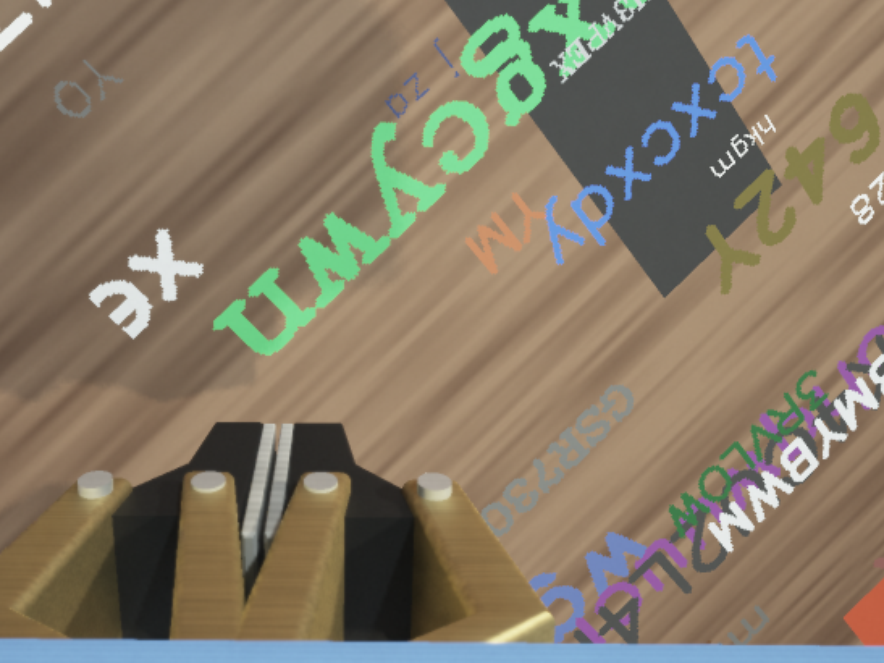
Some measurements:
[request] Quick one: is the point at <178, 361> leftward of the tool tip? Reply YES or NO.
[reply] YES
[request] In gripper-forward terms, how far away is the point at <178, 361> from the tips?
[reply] 1.2 inches along the approach axis.
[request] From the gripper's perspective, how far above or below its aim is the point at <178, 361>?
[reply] Around 0.4 inches up, I think.
